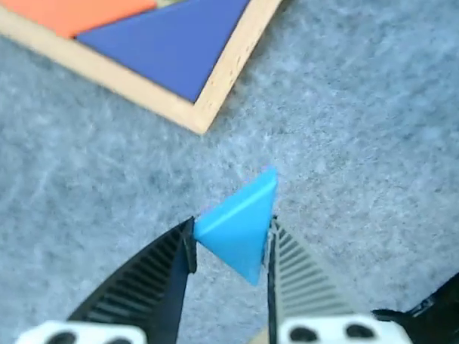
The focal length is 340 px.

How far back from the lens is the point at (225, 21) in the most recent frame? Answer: 12.0 centimeters.
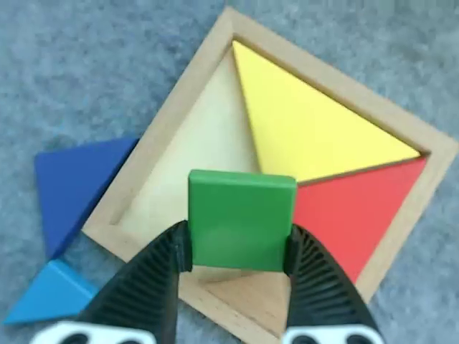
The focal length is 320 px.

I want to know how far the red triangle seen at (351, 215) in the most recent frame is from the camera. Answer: 13.9 centimeters.
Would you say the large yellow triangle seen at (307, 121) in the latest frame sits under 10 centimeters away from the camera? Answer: No.
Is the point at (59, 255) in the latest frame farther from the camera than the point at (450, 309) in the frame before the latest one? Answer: No.
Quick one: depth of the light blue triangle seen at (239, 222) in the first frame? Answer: 11.6 centimeters.
